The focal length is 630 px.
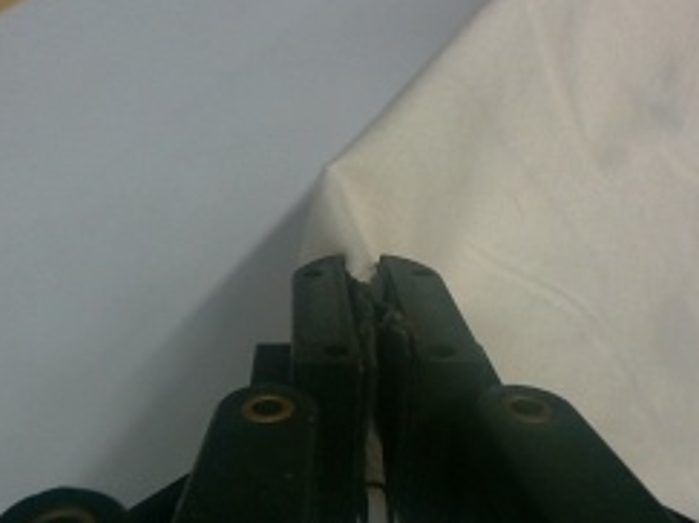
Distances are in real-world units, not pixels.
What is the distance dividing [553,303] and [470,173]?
0.046 metres

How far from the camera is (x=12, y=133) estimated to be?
218 millimetres

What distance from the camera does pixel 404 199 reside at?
178 mm

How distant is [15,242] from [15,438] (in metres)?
0.066

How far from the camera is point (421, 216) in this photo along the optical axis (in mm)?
182

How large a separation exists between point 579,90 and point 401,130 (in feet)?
0.259

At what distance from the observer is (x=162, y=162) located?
8.54 inches

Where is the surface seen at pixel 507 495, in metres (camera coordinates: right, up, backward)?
(0.016, -0.024, -0.065)

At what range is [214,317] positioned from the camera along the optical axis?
187 millimetres

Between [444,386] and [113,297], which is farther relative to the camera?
[113,297]

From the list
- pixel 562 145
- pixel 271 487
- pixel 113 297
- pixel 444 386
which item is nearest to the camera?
pixel 271 487

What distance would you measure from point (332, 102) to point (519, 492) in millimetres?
197

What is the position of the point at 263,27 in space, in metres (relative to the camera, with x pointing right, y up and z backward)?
(-0.036, 0.096, -0.259)

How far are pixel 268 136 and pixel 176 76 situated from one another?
0.048 metres

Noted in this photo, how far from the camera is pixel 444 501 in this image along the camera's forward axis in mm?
81

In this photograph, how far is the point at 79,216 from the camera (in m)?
0.202

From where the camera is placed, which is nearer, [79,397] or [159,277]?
[79,397]

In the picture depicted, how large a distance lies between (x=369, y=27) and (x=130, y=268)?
14.4cm

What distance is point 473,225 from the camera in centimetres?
19.2

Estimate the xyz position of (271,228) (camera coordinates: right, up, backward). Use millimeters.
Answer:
(-26, 11, -206)

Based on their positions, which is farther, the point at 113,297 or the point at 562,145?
the point at 562,145

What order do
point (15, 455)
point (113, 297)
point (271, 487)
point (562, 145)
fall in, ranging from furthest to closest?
point (562, 145) > point (113, 297) > point (15, 455) > point (271, 487)

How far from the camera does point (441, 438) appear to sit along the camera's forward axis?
0.261 feet
